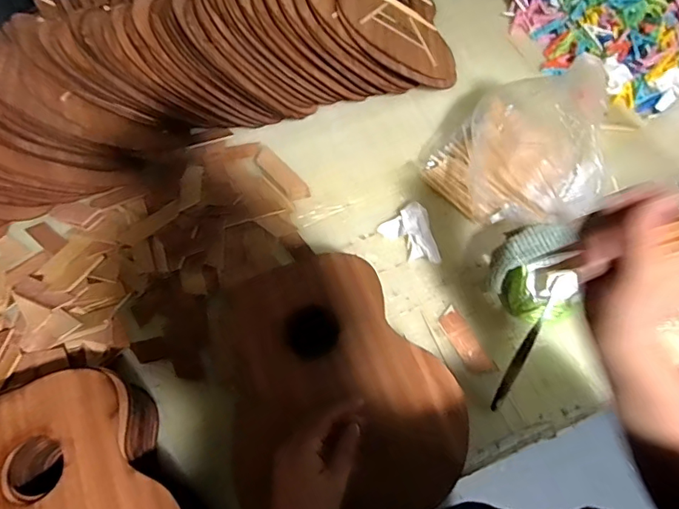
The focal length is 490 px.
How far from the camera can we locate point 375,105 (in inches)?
33.94

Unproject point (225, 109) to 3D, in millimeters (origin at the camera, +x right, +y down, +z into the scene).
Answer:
(-173, -221, 742)

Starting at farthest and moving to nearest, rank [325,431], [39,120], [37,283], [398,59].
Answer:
1. [398,59]
2. [37,283]
3. [39,120]
4. [325,431]

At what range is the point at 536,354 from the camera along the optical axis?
0.633m

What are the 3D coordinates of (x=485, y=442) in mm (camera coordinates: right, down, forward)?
(178, 229, 586)

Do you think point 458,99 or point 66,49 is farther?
point 458,99

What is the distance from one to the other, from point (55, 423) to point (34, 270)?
0.929 ft

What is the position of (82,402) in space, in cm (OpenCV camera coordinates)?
(-28.0, 16.2, 53.1)

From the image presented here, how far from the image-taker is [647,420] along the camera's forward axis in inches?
14.44

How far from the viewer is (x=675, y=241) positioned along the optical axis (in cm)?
30.5

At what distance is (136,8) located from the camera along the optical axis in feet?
2.323

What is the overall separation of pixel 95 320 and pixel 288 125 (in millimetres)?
428

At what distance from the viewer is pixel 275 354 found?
551mm

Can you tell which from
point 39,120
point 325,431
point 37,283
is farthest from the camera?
point 37,283

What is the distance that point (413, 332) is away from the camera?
2.155ft

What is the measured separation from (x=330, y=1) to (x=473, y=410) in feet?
2.159

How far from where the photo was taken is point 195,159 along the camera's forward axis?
79.8 cm

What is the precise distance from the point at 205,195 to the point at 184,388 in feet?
0.954

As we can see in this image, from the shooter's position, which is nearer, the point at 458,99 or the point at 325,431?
the point at 325,431

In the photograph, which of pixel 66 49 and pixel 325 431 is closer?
pixel 325 431

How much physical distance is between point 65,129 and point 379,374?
0.518 m

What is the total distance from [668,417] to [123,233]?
692 millimetres

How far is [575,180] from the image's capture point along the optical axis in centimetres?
71.0
